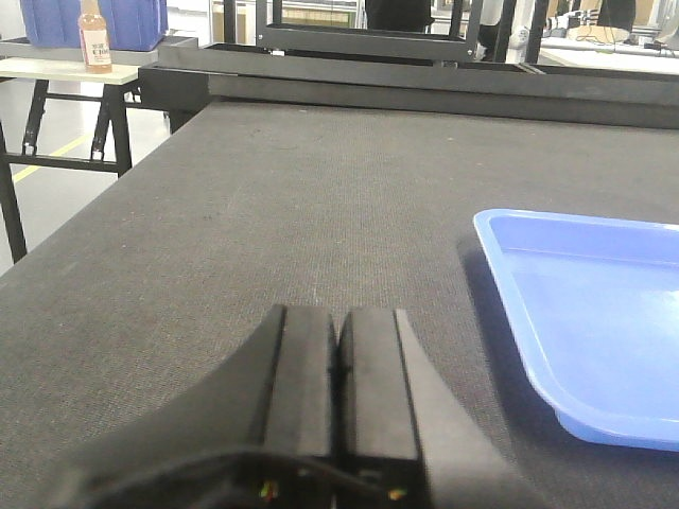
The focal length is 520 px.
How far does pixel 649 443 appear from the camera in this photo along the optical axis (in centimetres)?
25.6

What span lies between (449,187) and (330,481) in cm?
59.0

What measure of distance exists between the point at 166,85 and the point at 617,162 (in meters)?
0.801

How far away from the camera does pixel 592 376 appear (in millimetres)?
329

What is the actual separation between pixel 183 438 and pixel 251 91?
1002mm

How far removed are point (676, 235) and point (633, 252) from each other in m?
0.038

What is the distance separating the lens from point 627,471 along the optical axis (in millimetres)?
263

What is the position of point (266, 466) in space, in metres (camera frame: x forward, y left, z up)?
(0.065, 0.007, -0.029)

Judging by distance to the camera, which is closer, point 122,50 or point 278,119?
point 278,119

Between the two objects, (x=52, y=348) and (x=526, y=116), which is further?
(x=526, y=116)

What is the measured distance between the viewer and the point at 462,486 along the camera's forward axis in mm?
64

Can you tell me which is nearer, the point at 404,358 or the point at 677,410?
the point at 404,358

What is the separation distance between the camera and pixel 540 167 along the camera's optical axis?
28.63 inches

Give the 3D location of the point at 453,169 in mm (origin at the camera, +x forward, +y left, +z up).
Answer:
(698, -168, 83)

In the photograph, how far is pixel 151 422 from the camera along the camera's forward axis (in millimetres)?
71

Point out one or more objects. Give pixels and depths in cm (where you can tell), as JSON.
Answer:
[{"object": "blue tray", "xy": [594, 308], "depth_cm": 40.4}, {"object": "small side table", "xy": [74, 72]}, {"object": "dark blue bin", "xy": [53, 21], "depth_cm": 145.8}, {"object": "bottle", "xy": [93, 36], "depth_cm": 134.8}]

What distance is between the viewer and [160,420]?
0.233 ft

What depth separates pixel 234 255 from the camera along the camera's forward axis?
44.6 cm
